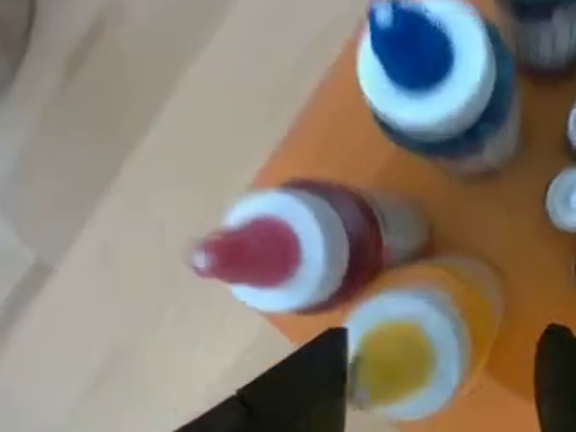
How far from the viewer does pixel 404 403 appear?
0.107m

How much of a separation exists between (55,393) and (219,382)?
0.297 ft

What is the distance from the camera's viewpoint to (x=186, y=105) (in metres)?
0.252

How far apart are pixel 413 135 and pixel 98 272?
19.6 centimetres

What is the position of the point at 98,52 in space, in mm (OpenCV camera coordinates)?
(-83, -72, 271)

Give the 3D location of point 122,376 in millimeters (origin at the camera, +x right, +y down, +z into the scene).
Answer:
(-75, 74, 266)

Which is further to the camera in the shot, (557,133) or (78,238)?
(78,238)

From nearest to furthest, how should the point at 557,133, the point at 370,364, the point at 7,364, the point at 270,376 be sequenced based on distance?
the point at 270,376 → the point at 370,364 → the point at 557,133 → the point at 7,364

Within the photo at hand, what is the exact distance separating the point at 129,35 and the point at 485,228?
0.176 m

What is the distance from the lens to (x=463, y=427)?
0.659 feet

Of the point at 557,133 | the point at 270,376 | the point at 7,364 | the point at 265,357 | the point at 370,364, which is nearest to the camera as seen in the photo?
the point at 270,376

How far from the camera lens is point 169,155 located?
0.255m

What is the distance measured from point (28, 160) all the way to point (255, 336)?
0.141m

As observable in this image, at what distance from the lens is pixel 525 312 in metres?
0.192

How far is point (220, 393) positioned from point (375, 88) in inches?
6.80

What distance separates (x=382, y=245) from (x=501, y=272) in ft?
0.254

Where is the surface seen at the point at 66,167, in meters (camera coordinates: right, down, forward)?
(-0.101, -0.022, 0.279)

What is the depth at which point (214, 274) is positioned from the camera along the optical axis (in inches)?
4.24

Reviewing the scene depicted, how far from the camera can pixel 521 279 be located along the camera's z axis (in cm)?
19.3

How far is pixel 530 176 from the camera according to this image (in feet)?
0.631

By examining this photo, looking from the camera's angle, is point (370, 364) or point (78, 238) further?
point (78, 238)

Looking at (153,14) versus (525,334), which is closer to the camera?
(525,334)

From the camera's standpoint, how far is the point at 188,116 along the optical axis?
0.825 feet
